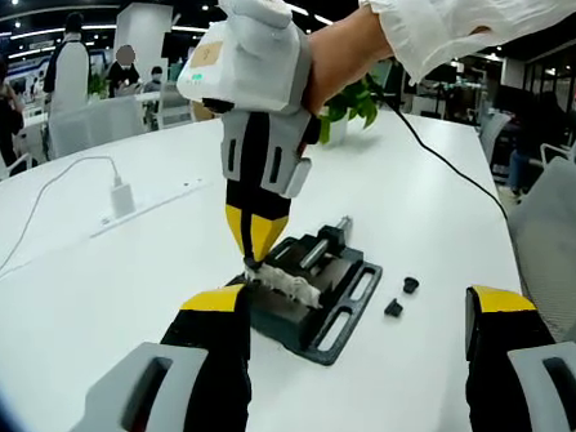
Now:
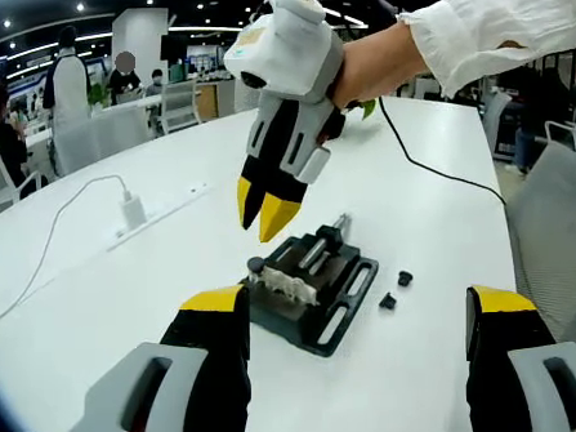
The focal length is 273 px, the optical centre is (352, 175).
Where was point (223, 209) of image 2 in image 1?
[216, 206]
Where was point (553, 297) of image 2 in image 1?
[558, 308]
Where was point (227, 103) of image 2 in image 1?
hidden
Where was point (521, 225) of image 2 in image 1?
[523, 237]
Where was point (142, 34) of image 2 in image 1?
[145, 29]
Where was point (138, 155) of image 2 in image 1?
[131, 146]
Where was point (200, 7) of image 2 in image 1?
[205, 8]
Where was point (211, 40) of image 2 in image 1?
hidden
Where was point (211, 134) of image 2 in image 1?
[206, 132]
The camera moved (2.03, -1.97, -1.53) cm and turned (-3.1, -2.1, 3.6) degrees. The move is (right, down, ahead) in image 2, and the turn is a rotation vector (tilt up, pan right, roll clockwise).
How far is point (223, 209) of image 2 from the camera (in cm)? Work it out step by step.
Same point in image 1: (216, 206)
Lens distortion: too large to triangulate
Depth ≈ 45.3 cm
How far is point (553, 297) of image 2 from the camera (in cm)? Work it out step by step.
Same point in image 1: (558, 308)
Lens distortion: too large to triangulate
Depth ≈ 24.4 cm
